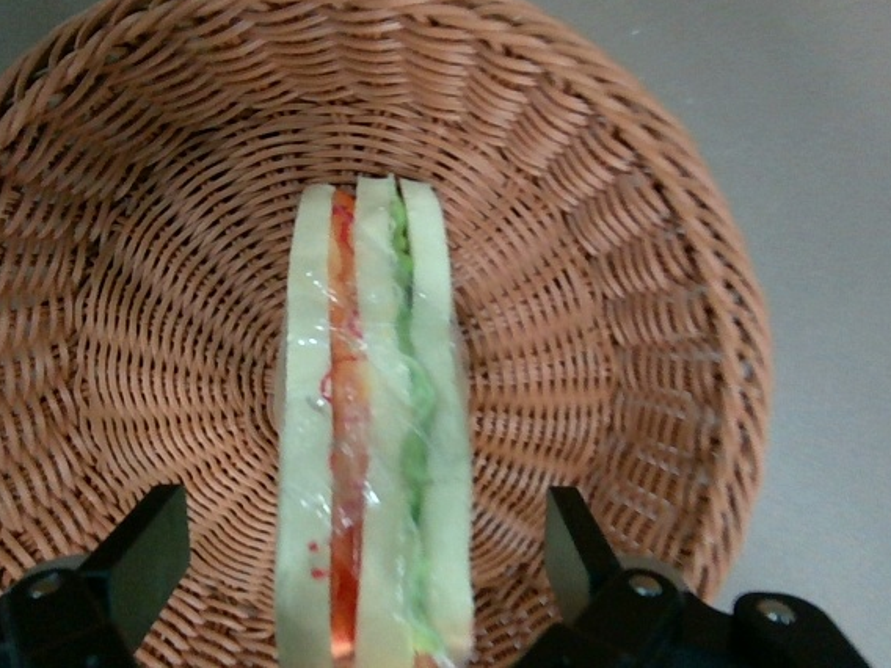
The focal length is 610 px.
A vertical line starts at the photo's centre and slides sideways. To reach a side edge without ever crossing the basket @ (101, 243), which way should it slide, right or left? Right
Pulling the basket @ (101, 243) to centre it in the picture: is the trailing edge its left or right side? Left
